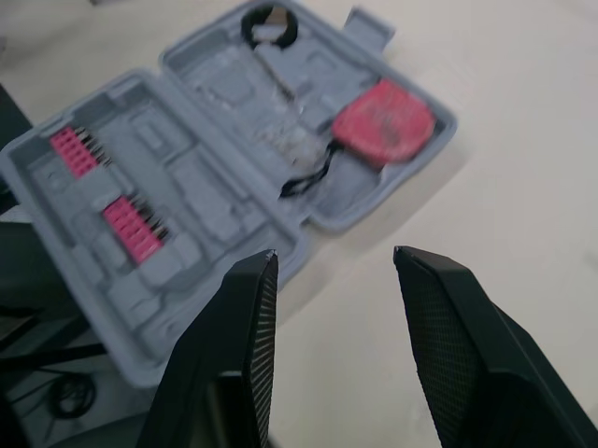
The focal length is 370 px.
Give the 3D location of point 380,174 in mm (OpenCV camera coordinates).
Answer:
(49, -33, 231)

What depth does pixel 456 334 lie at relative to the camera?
6.5 centimetres

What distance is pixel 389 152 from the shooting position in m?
0.224

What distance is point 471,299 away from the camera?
67mm

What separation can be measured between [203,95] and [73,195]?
115 mm

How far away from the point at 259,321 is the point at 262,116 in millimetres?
220

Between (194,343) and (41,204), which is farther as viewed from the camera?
(41,204)

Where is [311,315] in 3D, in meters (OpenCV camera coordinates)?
(0.005, 0.051, 0.211)

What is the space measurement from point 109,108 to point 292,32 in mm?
152

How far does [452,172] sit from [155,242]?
195 millimetres

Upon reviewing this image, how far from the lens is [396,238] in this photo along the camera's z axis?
0.747ft

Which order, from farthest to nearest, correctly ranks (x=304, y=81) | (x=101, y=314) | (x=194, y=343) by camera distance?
(x=304, y=81), (x=101, y=314), (x=194, y=343)

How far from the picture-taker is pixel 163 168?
0.245 m

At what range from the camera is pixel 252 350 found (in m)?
0.062

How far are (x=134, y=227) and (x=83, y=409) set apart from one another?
0.815 metres

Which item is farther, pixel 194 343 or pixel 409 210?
pixel 409 210

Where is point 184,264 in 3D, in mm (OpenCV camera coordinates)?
(-68, 22, 209)

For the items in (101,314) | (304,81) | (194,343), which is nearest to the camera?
(194,343)

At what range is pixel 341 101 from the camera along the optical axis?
258mm

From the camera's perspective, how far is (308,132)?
9.99 inches

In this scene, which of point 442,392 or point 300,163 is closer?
point 442,392

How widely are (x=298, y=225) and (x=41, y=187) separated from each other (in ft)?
0.585

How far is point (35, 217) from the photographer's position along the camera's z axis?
224mm
